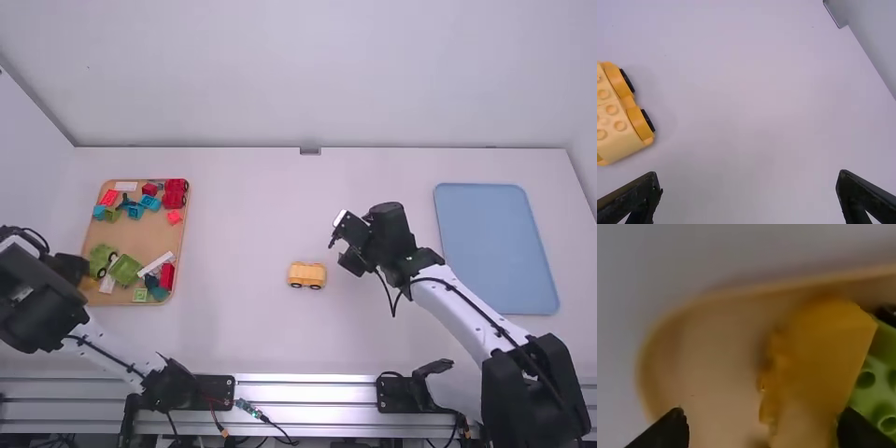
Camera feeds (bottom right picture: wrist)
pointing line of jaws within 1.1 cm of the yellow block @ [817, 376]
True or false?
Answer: False.
